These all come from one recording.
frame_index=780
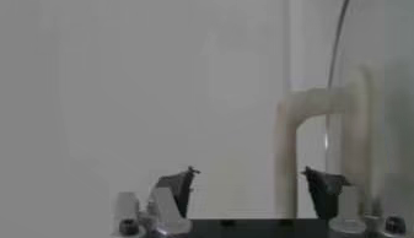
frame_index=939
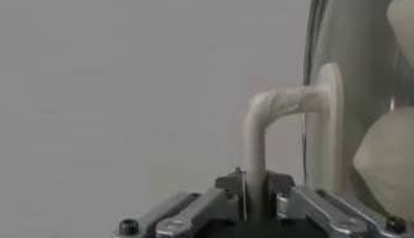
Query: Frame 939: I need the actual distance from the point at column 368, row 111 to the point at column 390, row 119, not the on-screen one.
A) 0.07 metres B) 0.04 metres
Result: B) 0.04 metres
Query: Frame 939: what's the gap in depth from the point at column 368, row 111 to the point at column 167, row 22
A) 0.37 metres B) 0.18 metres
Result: B) 0.18 metres
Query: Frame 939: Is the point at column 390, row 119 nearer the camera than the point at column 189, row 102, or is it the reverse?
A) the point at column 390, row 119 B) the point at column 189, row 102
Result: A) the point at column 390, row 119
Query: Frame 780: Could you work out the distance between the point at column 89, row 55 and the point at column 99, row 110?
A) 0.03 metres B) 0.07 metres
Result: B) 0.07 metres
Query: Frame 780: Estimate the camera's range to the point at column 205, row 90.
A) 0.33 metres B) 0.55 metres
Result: B) 0.55 metres
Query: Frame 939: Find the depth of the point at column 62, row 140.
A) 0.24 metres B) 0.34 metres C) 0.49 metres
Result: C) 0.49 metres
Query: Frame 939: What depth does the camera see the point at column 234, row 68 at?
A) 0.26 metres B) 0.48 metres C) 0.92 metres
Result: B) 0.48 metres
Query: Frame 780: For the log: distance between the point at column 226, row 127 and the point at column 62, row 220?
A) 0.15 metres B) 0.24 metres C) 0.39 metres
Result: B) 0.24 metres
